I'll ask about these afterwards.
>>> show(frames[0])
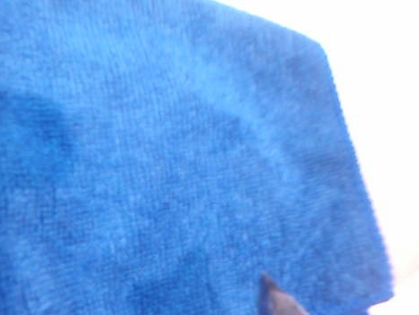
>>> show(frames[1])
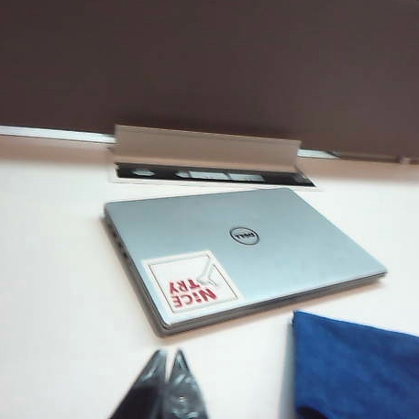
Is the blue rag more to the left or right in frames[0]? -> left
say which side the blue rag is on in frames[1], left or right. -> right
